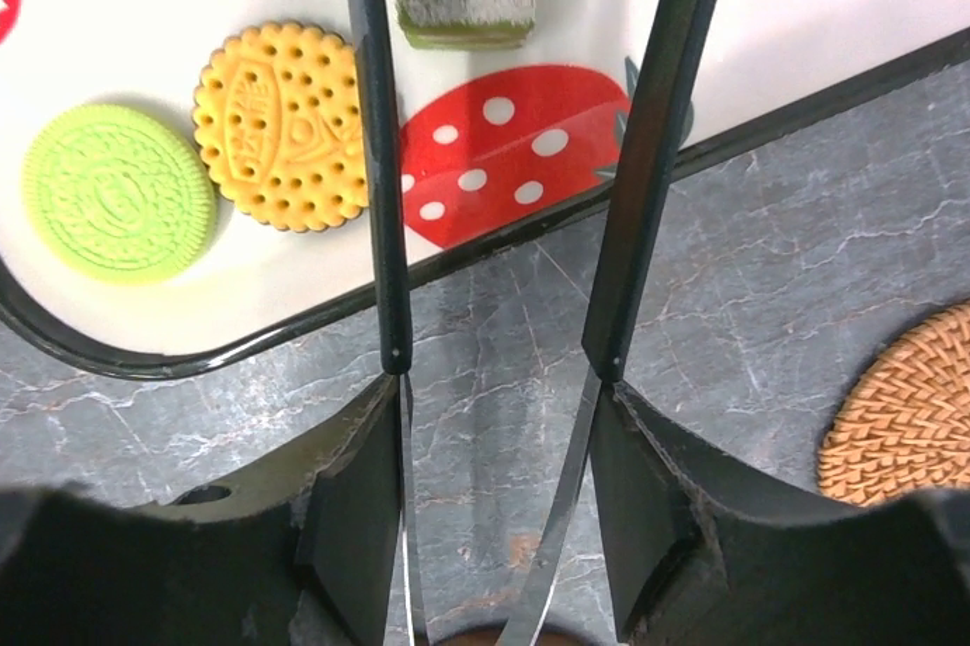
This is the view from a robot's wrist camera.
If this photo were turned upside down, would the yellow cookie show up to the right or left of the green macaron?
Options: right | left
left
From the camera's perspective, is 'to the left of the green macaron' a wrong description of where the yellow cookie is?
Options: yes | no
yes
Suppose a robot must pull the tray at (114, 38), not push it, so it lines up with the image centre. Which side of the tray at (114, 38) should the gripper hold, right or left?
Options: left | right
right
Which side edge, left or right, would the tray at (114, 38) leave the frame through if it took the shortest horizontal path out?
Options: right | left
left
